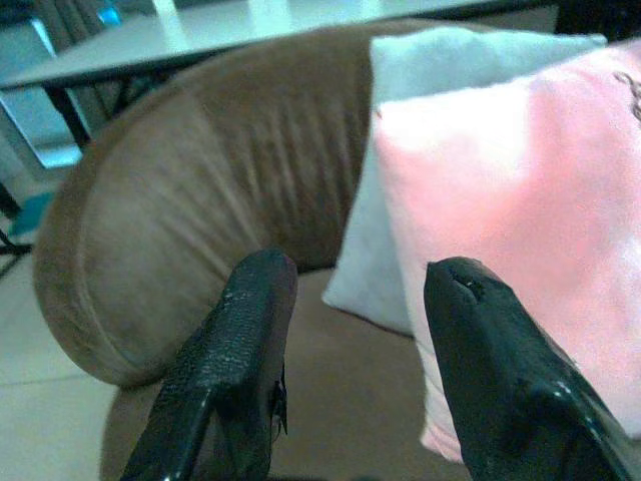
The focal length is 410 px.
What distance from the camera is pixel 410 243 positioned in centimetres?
39.8

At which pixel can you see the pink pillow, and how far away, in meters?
(521, 230), 0.361 meters

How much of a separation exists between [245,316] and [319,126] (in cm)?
62.6

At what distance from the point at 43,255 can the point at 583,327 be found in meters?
0.622

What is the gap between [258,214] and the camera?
690 mm

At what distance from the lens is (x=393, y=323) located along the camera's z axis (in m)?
0.570

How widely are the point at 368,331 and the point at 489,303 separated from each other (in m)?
0.554

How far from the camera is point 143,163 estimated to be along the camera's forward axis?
59.6cm

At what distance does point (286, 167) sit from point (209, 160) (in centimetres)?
12.2

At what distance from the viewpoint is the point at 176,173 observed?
618 millimetres

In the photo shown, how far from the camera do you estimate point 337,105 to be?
65.9 centimetres

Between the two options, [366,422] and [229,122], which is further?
[229,122]

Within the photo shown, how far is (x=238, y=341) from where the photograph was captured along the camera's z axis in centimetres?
6.4

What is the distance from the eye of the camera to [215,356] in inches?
2.45

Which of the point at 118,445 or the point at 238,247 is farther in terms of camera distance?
the point at 238,247

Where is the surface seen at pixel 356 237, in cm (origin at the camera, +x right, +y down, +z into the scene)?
(4.0, 0.0, 57.4)

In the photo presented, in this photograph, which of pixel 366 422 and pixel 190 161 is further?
pixel 190 161

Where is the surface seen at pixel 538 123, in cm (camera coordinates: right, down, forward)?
(18.7, -10.2, 36.4)
